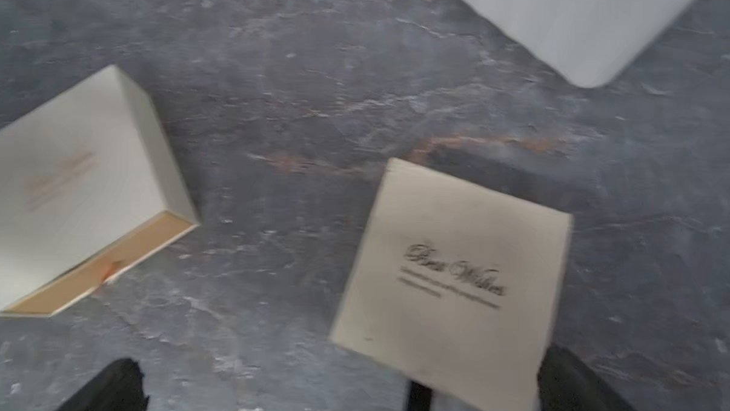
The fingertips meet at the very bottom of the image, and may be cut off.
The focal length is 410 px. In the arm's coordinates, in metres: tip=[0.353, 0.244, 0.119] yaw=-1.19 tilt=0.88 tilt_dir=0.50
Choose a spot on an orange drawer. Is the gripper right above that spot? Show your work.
Orange drawer: at (76, 192)
Spot straight below the gripper: (369, 371)
Gap right in the picture ≈ -0.145 m
Gap up in the picture ≈ 0.075 m
Picture right, in the arm's axes = (cos(yaw), sin(yaw)) = (cos(-1.19), sin(-1.19)) = (0.372, -0.928)
Picture up, in the arm's axes = (-sin(yaw), cos(yaw)) = (0.928, 0.372)
Move = gap right * picture right + gap up * picture up = -0.145 * (0.372, -0.928) + 0.075 * (0.928, 0.372) = (0.016, 0.162) m
New position = tip + move = (0.353, 0.244) + (0.016, 0.162) = (0.369, 0.406) m
Distance to move = sqrt(0.016^2 + 0.162^2) = 0.163 m
Lined up (within 0.02 m)? 0.163 >= 0.02, so no
